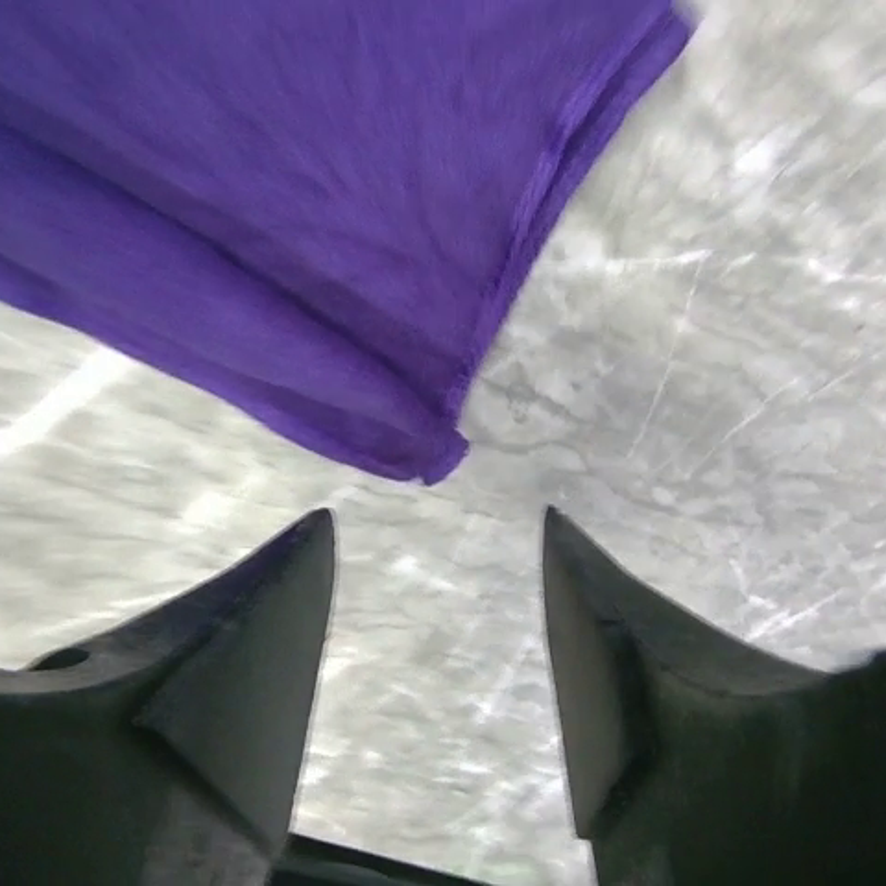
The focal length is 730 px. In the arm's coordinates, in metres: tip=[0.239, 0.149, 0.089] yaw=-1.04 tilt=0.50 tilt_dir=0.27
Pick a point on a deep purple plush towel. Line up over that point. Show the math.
Deep purple plush towel: at (292, 202)
Going straight down, the gripper lands at: (412, 409)
Gap right in the image ≈ -0.029 m
Gap up in the image ≈ 0.059 m
Image right, in the arm's axes = (cos(yaw), sin(yaw)) = (cos(-1.04), sin(-1.04)) = (0.506, -0.862)
Image up, in the arm's axes = (-sin(yaw), cos(yaw)) = (0.862, 0.506)
Move = gap right * image right + gap up * image up = -0.029 * (0.506, -0.862) + 0.059 * (0.862, 0.506) = (0.036, 0.055) m
Target = tip + move = (0.239, 0.149) + (0.036, 0.055) = (0.275, 0.204) m
Distance to move = sqrt(0.036^2 + 0.055^2) = 0.066 m
Already lined up (within 0.02 m)? 0.066 >= 0.02, so no
